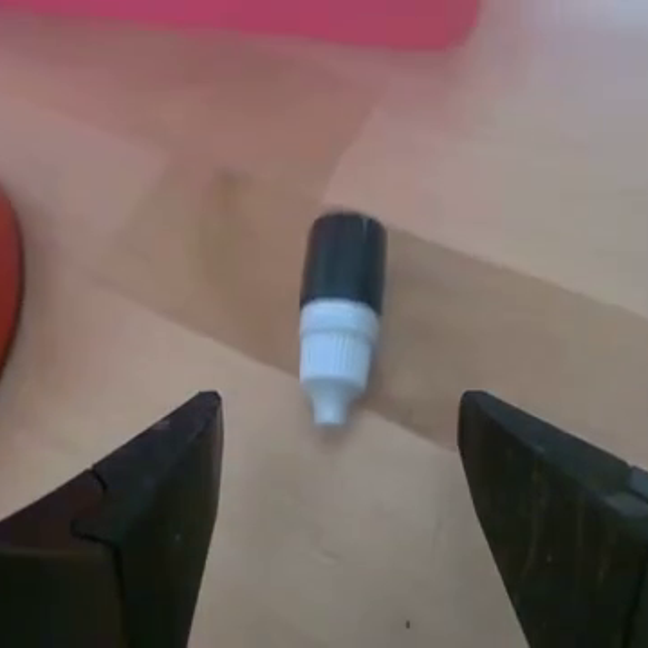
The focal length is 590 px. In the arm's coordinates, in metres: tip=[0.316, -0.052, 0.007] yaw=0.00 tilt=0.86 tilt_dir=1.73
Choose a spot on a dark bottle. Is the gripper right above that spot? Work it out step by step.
Dark bottle: at (340, 318)
Spot straight below the gripper: (362, 453)
Offset right in the image ≈ -0.002 m
Offset up in the image ≈ 0.025 m
Image right, in the arm's axes = (cos(yaw), sin(yaw)) = (cos(0.00), sin(0.00)) = (1.000, 0.000)
Image up, in the arm's axes = (-sin(yaw), cos(yaw)) = (0.000, 1.000)
Move = offset right × image right + offset up × image up = -0.002 × (1.000, 0.000) + 0.025 × (0.000, 1.000) = (-0.002, 0.025) m
New position = tip + move = (0.316, -0.052) + (-0.002, 0.025) = (0.314, -0.027) m
Distance to move = √((-0.002)² + 0.025²) = 0.025 m
Lined up (within 0.02 m)? 0.025 ≥ 0.02, so no
